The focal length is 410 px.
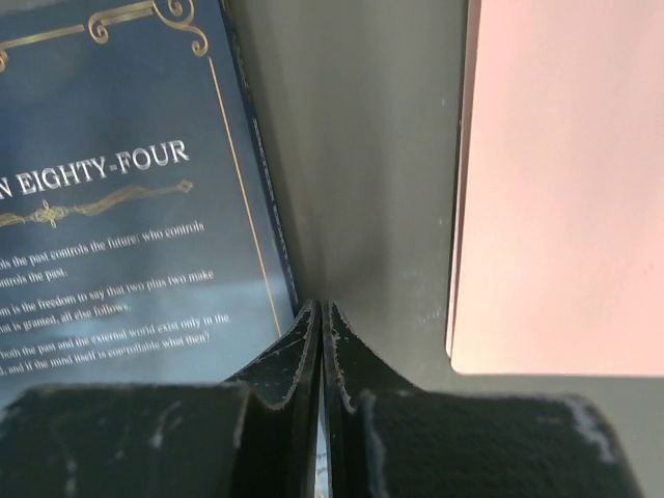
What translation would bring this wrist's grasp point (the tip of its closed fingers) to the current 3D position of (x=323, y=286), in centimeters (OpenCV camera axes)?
(0.0, -0.7, 0.2)

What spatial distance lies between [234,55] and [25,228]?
9.1 centimetres

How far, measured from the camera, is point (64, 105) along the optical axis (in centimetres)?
12.3

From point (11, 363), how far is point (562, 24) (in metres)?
0.220

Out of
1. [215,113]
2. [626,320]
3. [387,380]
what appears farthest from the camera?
[626,320]

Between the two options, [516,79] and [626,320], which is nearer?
[516,79]

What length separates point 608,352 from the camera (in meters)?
0.149

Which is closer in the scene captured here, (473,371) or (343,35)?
(343,35)

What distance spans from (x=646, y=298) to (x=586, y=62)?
84 mm

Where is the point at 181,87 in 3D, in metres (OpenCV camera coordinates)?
(-0.045, -0.049, 0.121)

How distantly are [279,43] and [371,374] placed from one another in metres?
0.106

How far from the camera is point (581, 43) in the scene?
0.120 meters

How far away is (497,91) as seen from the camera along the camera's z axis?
0.414 ft

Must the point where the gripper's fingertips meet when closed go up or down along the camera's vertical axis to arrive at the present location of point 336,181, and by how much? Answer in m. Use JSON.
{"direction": "up", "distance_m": 0.045}

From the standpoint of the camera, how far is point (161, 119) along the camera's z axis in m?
0.124

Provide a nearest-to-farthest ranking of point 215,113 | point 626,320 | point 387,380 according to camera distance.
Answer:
1. point 387,380
2. point 215,113
3. point 626,320

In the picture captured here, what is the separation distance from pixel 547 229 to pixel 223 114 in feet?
0.369

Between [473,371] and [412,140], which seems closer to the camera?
[412,140]

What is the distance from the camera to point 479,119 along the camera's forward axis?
129 mm

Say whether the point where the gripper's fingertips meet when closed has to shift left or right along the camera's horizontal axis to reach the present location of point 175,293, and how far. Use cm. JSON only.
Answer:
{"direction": "left", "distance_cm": 5.0}

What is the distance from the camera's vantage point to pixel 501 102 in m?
0.127

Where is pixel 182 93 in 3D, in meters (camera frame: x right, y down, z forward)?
(-0.045, -0.048, 0.121)

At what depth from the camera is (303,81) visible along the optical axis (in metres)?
0.133

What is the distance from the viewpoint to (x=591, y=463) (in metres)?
0.030

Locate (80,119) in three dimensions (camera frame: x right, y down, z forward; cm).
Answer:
(-7.8, -4.1, 12.4)

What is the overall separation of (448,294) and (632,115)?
3.16 inches

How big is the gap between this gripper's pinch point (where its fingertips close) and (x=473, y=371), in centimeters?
6.4
